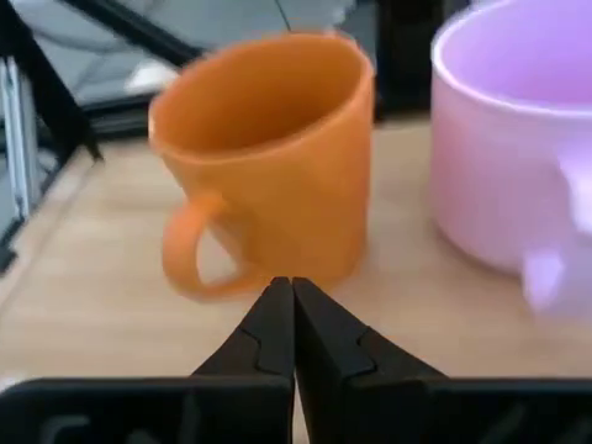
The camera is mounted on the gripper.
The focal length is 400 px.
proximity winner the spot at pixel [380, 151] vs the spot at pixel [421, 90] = spot at pixel [380, 151]
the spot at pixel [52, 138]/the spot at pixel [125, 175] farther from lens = spot at pixel [52, 138]
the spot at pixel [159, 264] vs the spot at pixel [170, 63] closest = spot at pixel [159, 264]
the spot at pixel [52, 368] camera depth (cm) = 19.8
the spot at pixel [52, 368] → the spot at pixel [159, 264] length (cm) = 7.8
